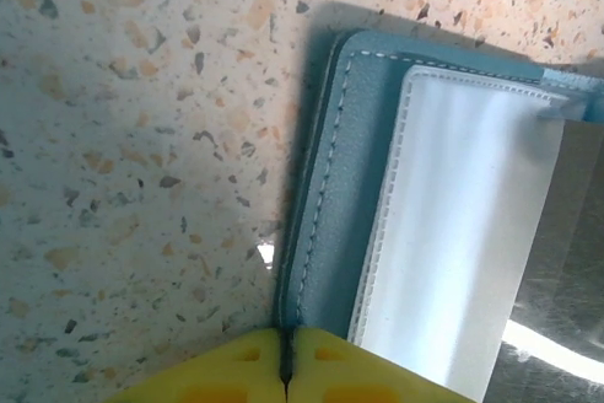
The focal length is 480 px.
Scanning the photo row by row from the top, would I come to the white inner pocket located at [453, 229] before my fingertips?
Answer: yes
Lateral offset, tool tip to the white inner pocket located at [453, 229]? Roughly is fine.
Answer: right: 0.03 m
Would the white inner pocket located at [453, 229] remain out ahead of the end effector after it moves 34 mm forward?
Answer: no
